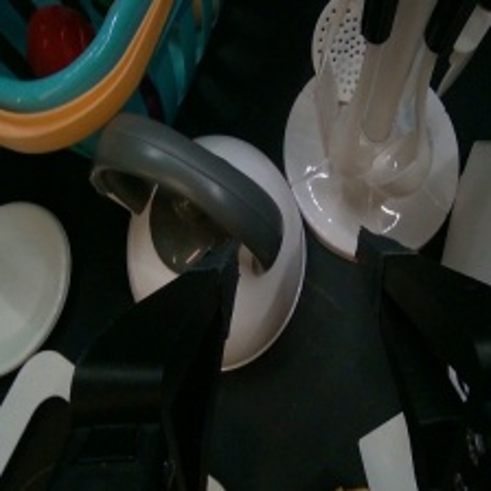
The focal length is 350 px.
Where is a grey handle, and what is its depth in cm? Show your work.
Position in the image: (134, 154)
Edge pixels: (98, 147), (282, 225)
Size in the image = √((282 − 98)² + (225 − 147)²) = 200 px
Physical size ≈ 9.2 cm
Distance = focal length × physical size / size in the image = 350 × 9.2 / 200 = 16.1 cm
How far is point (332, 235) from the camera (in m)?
0.26
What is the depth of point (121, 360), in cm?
7.3
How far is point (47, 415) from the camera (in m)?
0.21
